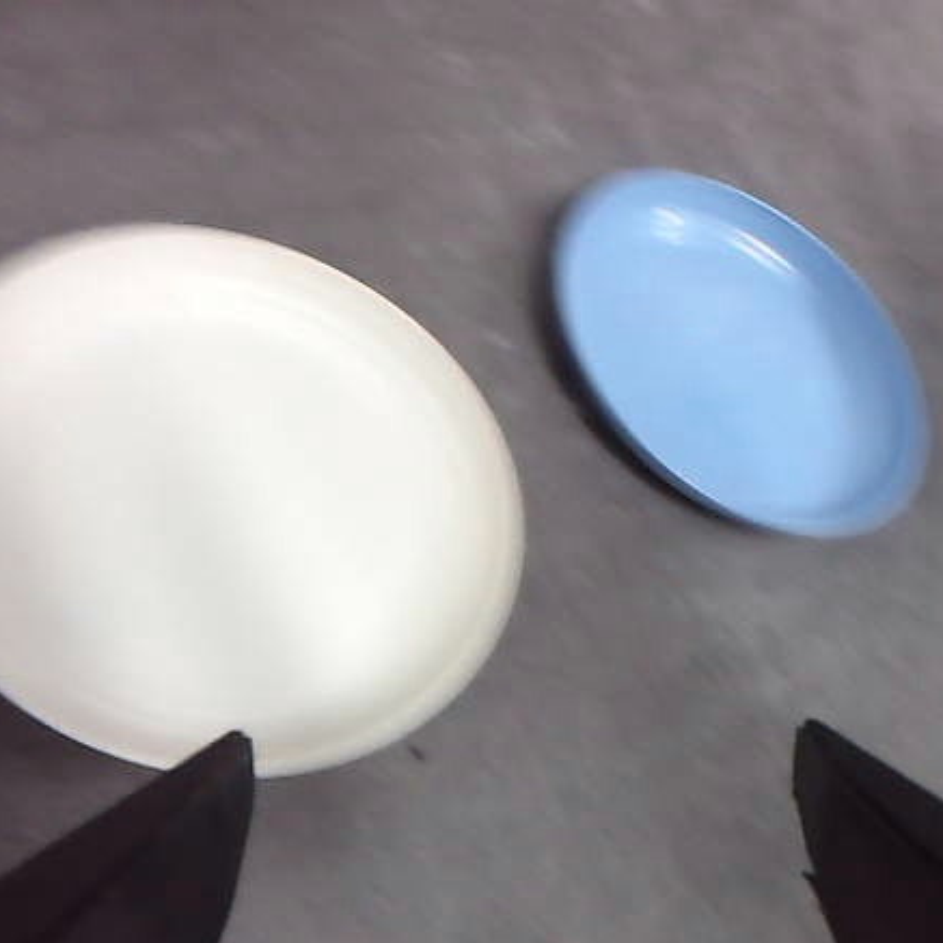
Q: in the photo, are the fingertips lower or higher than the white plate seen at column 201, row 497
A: lower
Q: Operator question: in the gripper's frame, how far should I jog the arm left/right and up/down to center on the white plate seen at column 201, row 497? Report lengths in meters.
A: left by 0.12 m, then down by 0.04 m
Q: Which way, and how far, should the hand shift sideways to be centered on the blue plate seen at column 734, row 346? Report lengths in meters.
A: right by 0.10 m
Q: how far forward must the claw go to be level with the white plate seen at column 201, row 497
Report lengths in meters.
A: approx. 0.23 m
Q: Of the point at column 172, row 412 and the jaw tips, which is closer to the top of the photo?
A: the point at column 172, row 412
